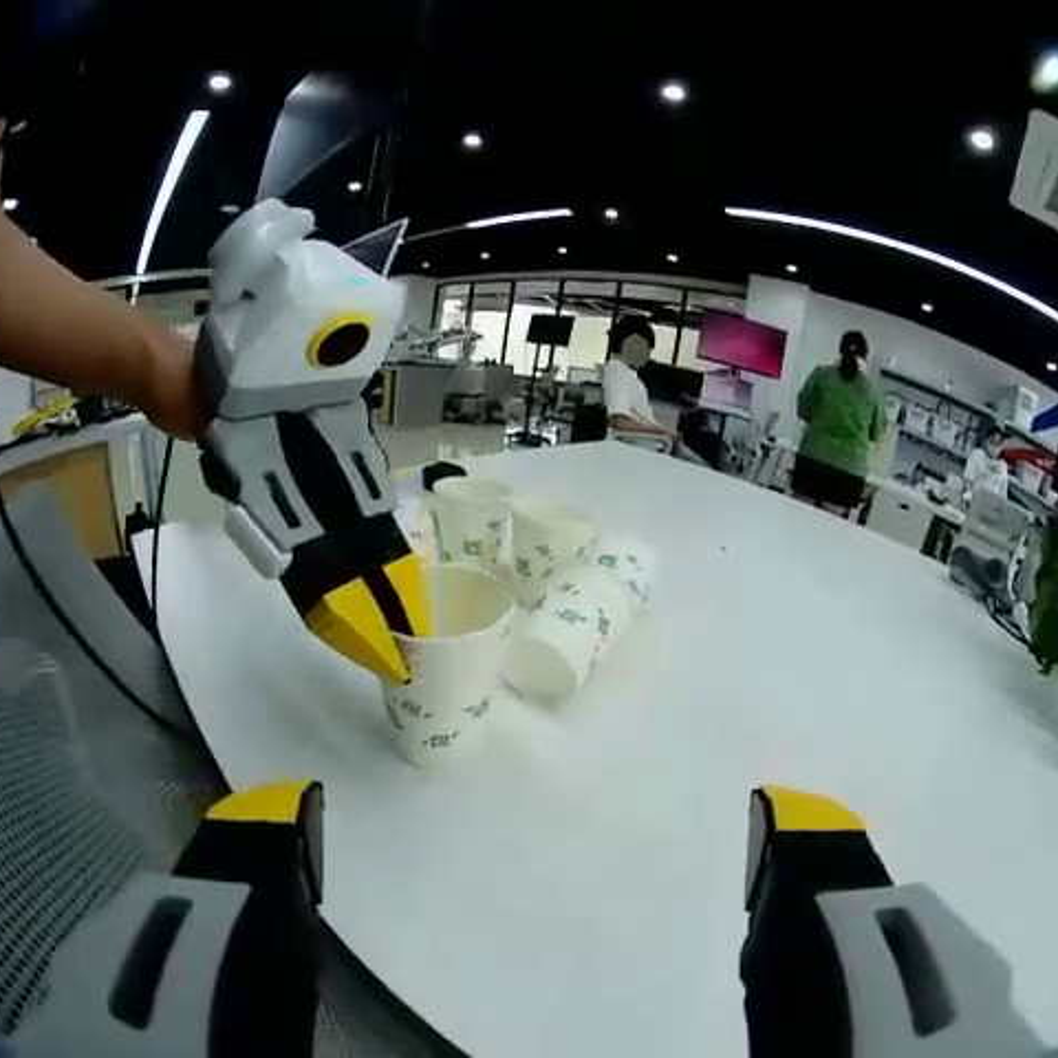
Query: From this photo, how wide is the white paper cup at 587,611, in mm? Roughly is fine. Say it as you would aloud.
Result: fifty-one millimetres
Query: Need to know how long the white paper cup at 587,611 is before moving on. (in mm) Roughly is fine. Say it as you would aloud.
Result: one hundred one millimetres
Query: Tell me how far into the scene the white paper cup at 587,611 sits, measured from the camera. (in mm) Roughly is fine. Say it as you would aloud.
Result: three hundred millimetres
